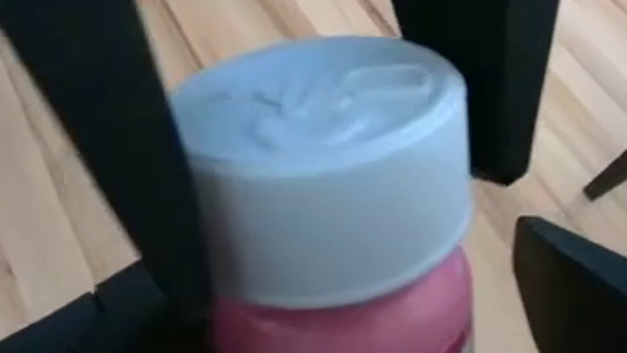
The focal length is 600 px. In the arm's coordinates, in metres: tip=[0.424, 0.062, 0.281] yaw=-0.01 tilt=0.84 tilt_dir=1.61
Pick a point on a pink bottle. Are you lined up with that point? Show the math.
Pink bottle: at (322, 124)
Going straight down, the gripper lands at: (382, 239)
Offset right in the image: about -0.008 m
Offset up in the image: about -0.003 m
Image right, in the arm's axes = (cos(yaw), sin(yaw)) = (cos(-0.01), sin(-0.01)) = (1.000, -0.010)
Image up, in the arm's axes = (-sin(yaw), cos(yaw)) = (0.010, 1.000)
Move = offset right * image right + offset up * image up = -0.008 * (1.000, -0.010) + (-0.003) * (0.010, 1.000) = (-0.008, -0.003) m
New position = tip + move = (0.424, 0.062) + (-0.008, -0.003) = (0.416, 0.059) m
Distance to move = sqrt((-0.008)^2 + (-0.003)^2) = 0.009 m
Lined up (within 0.02 m)? 0.009 < 0.02, so yes
